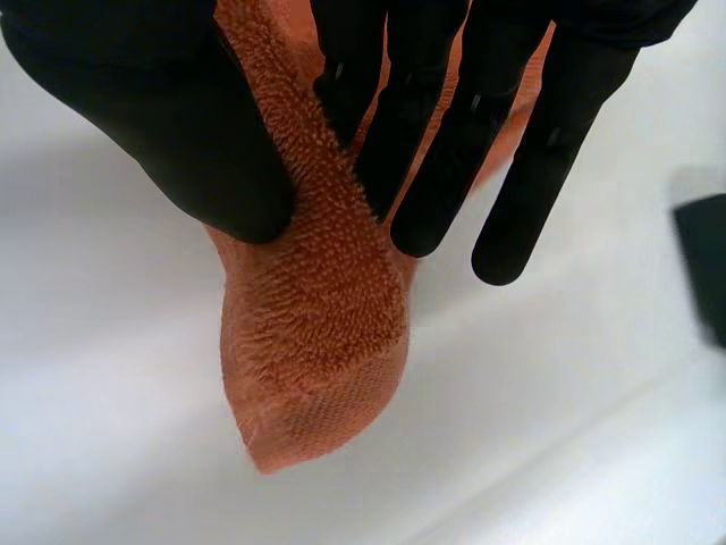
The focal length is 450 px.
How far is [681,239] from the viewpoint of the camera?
30.2cm

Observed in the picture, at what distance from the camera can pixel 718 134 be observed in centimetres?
31.3
